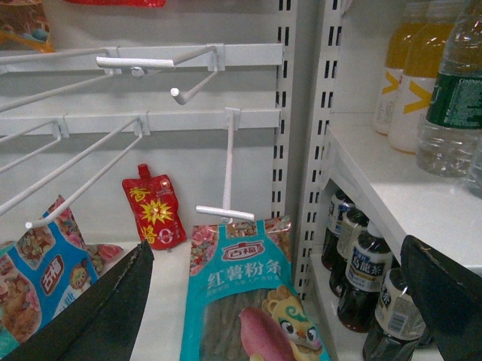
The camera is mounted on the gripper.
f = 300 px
To get the teal noodle packet seen at (246,316) straight ahead of the gripper, up or down in its camera view? Down.
Estimate how much forward motion is left before the fingertips draw level with the teal snack bag seen at (47,270). 16.3 cm.
What's the left-right and up-down distance between where the gripper is pointing and the teal snack bag seen at (47,270)? 22.3 cm to the left, 17.4 cm down.
Along the gripper's axis, how far is the teal noodle packet seen at (246,316) ahead of the jaws? 19.4 cm.
Lateral offset, tool tip to the teal noodle packet seen at (246,316)? 0.8 cm to the left.
